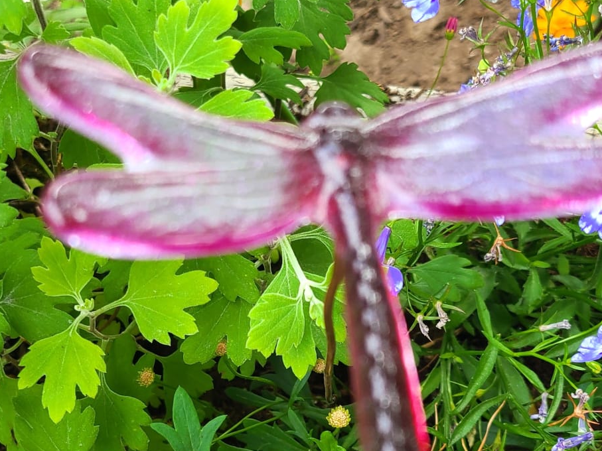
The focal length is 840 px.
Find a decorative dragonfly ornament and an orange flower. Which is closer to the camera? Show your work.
Decorative dragonfly ornament: pixel (348, 192), depth: about 13.5 cm
Orange flower: pixel (562, 16), depth: about 39.6 cm
Comparison: 13.5 < 39.6
Closer: decorative dragonfly ornament
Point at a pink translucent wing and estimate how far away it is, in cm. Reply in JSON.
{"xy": [522, 142], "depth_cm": 13.8}
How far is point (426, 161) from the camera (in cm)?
13.6
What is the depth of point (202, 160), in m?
0.138
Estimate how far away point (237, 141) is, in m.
0.138
